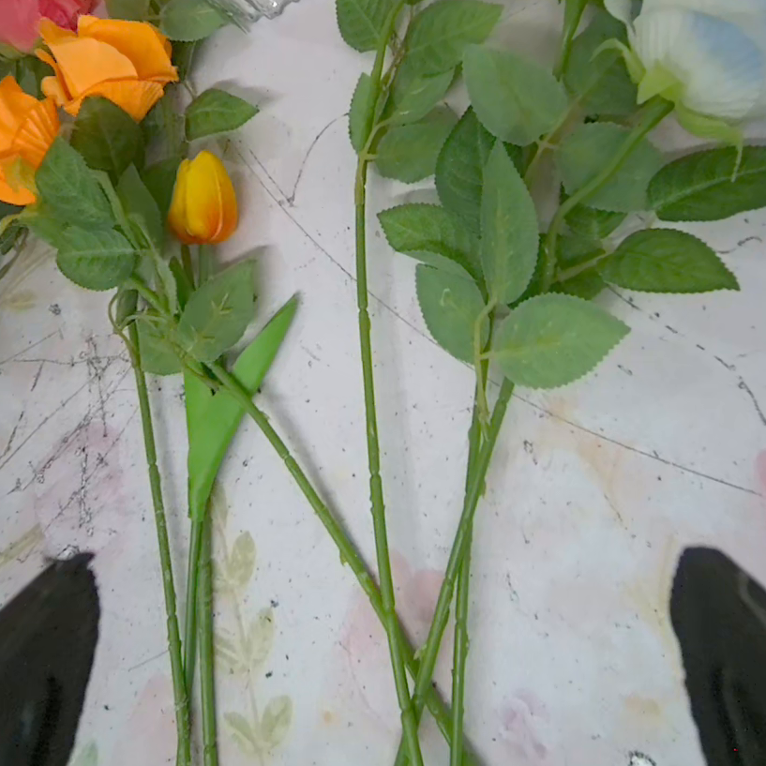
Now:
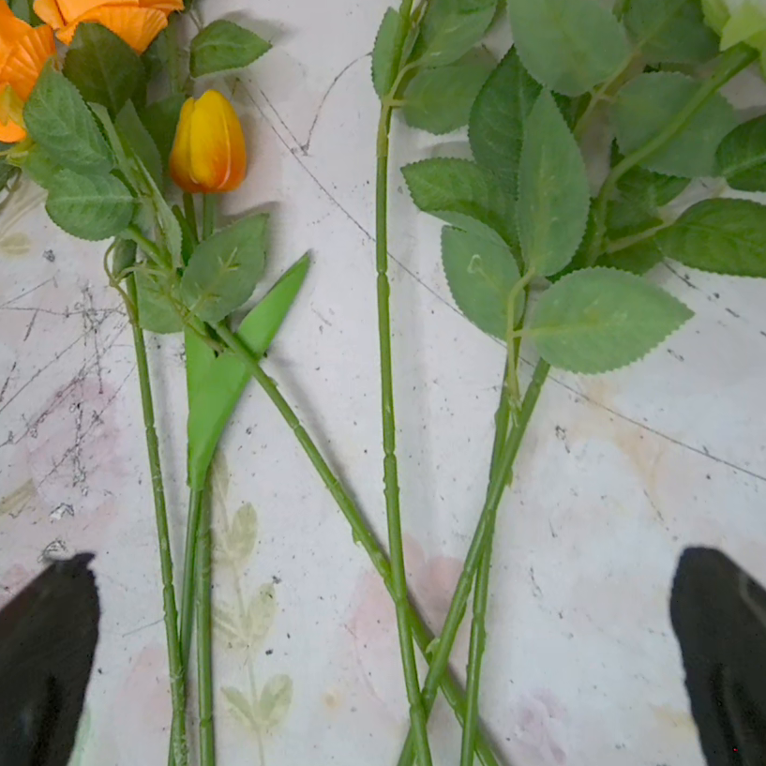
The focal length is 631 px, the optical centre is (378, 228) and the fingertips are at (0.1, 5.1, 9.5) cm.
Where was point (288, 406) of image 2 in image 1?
[278, 438]
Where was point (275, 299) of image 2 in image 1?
[266, 338]
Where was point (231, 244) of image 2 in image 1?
[223, 289]
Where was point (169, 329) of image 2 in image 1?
[168, 371]
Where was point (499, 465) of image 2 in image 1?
[473, 478]
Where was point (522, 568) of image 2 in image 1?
[500, 575]
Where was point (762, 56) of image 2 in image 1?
[676, 107]
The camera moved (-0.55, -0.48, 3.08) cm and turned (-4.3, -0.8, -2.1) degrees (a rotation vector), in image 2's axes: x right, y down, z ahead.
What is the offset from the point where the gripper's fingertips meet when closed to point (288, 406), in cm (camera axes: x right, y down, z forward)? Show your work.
In image 1: (278, 438)
Lens distortion: small, but non-square pixels can throw off triangulation
Estimated depth ≈ 28.1 cm
Right of the camera ≈ -4.0 cm
Down from the camera ≈ 7.4 cm
Offset = (right, down, depth) - fingertips = (-4.0, 7.4, 28.1) - (0.1, 5.1, 9.5) = (-4.1, 2.3, 18.6) cm
Would closing now pinch that exact spot? no
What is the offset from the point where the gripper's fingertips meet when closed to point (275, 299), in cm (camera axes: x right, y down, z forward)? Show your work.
In image 1: (266, 338)
Lens distortion: small, but non-square pixels can throw off triangulation
Estimated depth ≈ 28.9 cm
Right of the camera ≈ -4.7 cm
Down from the camera ≈ 3.0 cm
Offset = (right, down, depth) - fingertips = (-4.7, 3.0, 28.9) - (0.1, 5.1, 9.5) = (-4.8, -2.1, 19.4) cm
Would closing now pinch that exact spot? no
